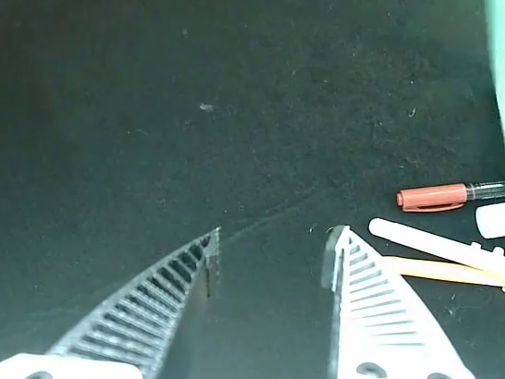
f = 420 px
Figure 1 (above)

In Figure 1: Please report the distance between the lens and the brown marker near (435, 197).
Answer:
roughly 27.8 cm
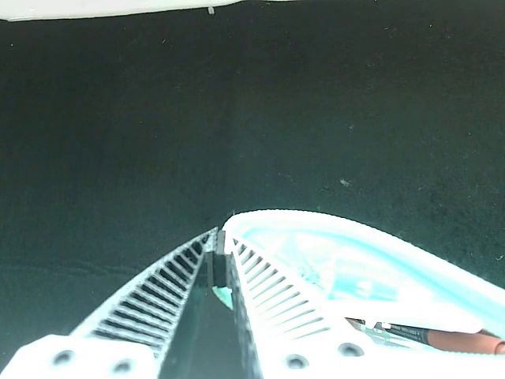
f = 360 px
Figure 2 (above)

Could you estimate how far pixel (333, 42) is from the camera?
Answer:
roughly 33.5 cm
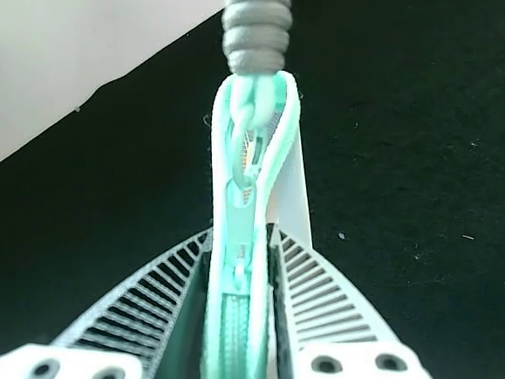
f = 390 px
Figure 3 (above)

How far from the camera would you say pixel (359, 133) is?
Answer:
roughly 36.1 cm
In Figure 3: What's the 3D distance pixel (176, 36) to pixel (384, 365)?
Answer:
roughly 52.0 cm
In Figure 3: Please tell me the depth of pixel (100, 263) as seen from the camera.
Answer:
roughly 41.2 cm
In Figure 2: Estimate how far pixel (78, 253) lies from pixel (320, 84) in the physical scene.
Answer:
roughly 27.4 cm
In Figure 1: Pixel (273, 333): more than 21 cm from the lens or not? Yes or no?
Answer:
yes
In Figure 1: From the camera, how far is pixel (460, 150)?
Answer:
roughly 28.1 cm
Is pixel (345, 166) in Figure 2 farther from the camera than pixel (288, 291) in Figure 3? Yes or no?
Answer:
yes
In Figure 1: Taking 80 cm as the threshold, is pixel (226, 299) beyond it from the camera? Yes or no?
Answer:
no
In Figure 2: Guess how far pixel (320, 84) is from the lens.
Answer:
roughly 33.0 cm
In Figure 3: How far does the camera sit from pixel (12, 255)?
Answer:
roughly 46.7 cm
